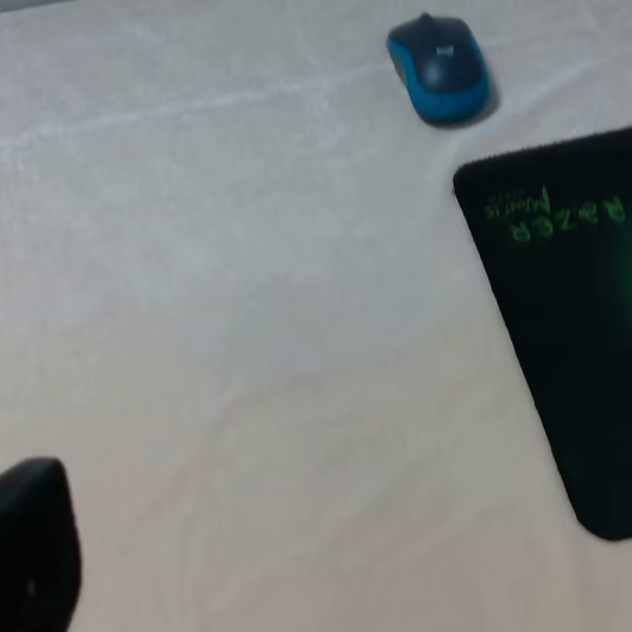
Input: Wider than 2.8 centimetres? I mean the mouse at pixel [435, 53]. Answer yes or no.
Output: Yes.
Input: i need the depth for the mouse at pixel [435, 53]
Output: 0.542 metres.
